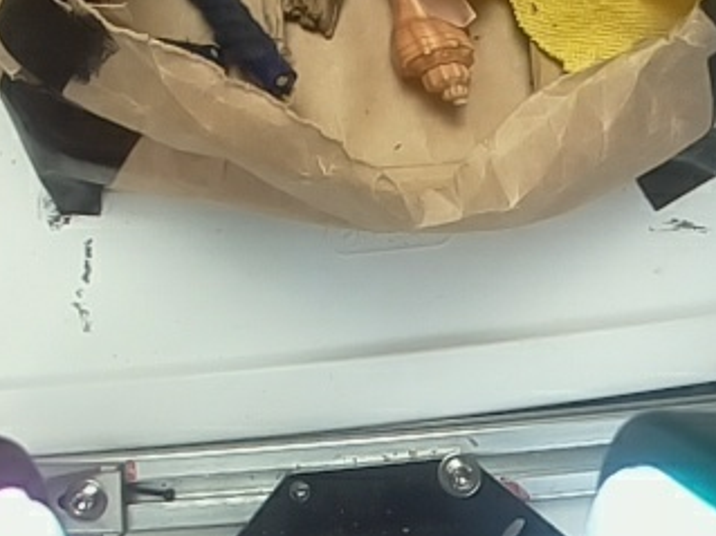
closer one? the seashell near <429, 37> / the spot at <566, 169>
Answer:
The spot at <566, 169>
